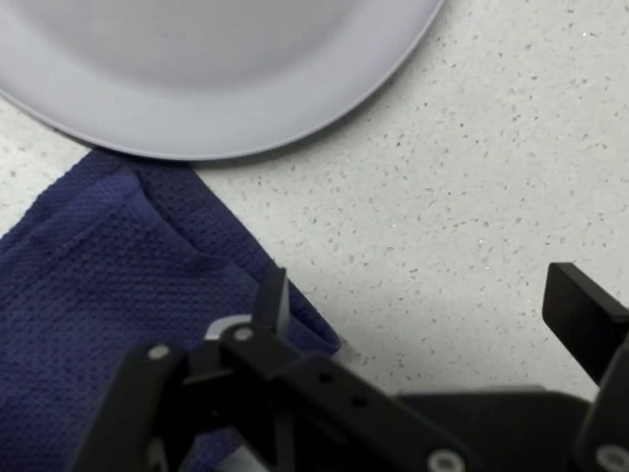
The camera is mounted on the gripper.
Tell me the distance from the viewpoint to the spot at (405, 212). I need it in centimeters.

26.7 cm

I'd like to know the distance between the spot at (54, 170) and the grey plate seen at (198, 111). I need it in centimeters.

8.1 cm

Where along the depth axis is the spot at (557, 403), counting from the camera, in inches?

3.5 in

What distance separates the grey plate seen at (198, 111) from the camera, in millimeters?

237 mm

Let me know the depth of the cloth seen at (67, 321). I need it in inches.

10.2 in

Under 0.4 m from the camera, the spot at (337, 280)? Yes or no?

yes

